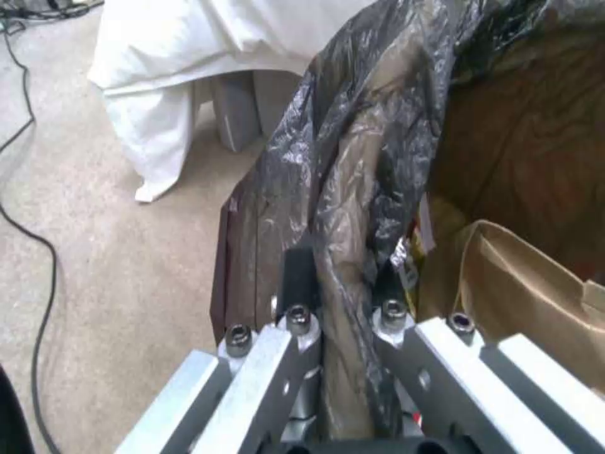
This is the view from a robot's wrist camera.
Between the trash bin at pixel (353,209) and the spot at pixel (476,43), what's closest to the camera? trash bin at pixel (353,209)
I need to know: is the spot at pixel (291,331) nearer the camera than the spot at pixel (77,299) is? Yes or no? Yes.
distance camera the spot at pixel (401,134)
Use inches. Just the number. 4.3
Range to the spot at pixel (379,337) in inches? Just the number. 3.7
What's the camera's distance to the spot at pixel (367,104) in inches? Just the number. 4.1
